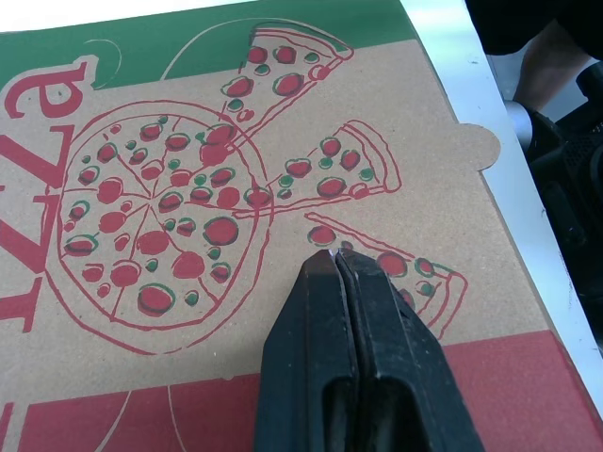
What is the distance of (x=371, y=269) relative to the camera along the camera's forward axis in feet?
0.255

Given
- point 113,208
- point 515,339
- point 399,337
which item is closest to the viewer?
point 399,337

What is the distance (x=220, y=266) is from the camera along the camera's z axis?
110mm

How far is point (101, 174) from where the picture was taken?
13.0 centimetres

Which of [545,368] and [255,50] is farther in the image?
[255,50]

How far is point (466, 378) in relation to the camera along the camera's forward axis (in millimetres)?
88

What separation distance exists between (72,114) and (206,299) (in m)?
0.099

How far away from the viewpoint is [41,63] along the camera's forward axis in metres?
0.159

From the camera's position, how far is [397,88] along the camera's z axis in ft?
0.438

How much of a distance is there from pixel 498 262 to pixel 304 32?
115mm

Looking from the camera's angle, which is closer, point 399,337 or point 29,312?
point 399,337

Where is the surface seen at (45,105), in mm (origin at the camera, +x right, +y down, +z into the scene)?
(-103, -47, 148)

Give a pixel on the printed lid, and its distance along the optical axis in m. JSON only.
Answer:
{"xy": [189, 141], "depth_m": 0.133}

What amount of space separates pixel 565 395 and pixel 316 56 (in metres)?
0.133

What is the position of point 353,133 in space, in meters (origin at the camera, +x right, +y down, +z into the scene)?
(0.018, -0.031, 0.126)

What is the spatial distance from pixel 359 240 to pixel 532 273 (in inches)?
1.99

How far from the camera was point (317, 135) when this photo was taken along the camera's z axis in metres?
0.128

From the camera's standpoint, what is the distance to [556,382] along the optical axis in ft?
0.279
